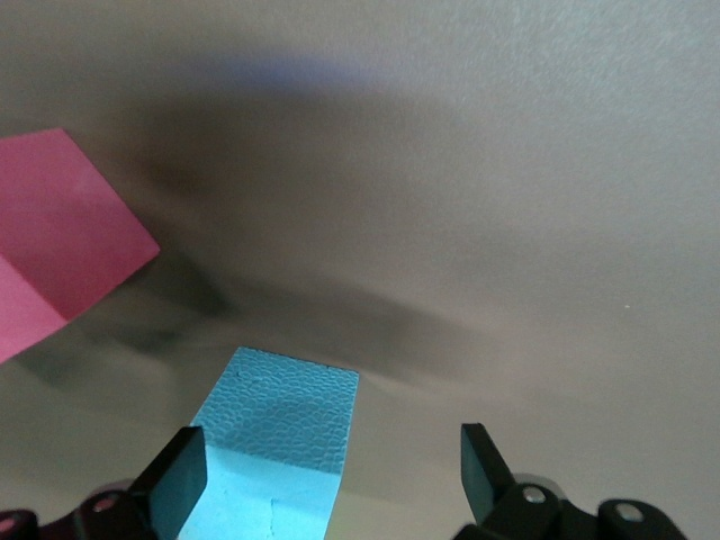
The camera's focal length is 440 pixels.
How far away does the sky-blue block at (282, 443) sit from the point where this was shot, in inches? Depth: 6.3 in.
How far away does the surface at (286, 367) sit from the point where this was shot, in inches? Depth: 7.8 in.
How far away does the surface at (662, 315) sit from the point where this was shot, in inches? Depth: 7.0 in.
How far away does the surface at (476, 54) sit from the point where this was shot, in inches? Depth: 5.6 in.
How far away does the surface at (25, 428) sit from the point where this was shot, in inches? Depth: 9.6 in.
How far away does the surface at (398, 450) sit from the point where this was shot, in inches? Depth: 8.8 in.
